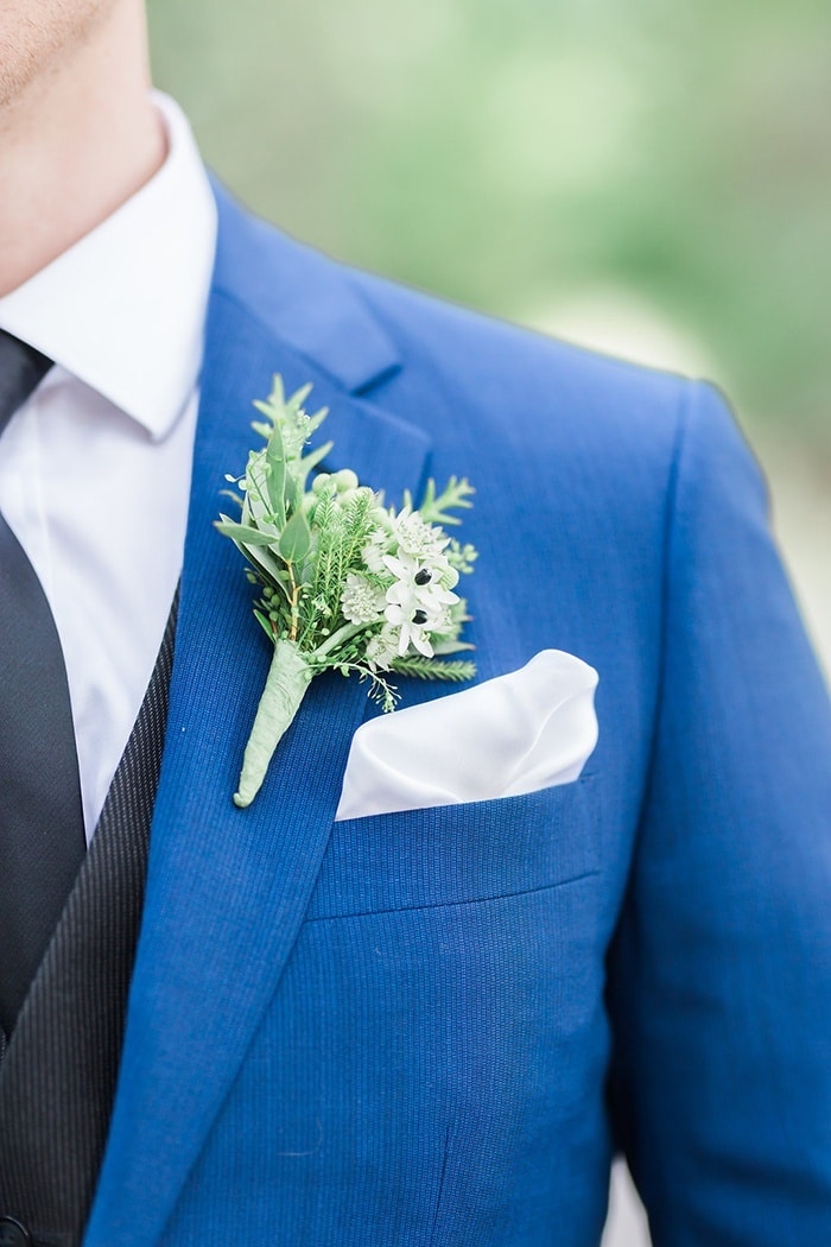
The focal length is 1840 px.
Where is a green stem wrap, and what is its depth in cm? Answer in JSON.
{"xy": [273, 716], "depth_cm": 66.9}
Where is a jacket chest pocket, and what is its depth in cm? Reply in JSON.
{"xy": [458, 852], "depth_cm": 68.0}
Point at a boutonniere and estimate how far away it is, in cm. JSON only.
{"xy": [338, 577], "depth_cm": 67.4}
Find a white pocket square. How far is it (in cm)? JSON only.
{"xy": [477, 742], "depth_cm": 69.1}
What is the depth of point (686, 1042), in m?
0.75
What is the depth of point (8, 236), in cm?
76.4
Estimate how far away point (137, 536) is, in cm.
73.7
